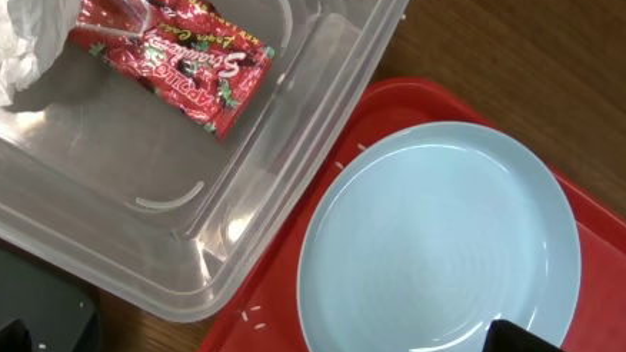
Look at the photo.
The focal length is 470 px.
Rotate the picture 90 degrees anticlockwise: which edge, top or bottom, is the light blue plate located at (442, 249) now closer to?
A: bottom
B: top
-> B: top
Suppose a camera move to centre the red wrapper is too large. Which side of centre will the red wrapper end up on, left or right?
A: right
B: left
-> A: right
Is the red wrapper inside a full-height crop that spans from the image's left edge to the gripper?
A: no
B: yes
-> B: yes
